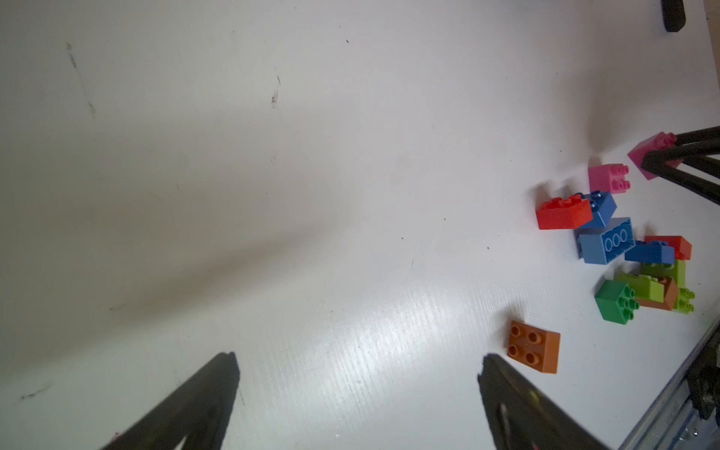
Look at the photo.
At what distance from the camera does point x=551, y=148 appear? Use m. 0.268 m
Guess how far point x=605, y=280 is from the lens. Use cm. 29.7 cm
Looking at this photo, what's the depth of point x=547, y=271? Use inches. 10.2 in
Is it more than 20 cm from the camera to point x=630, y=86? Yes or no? yes
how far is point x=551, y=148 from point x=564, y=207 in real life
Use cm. 6.9 cm
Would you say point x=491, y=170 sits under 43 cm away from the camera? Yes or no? yes
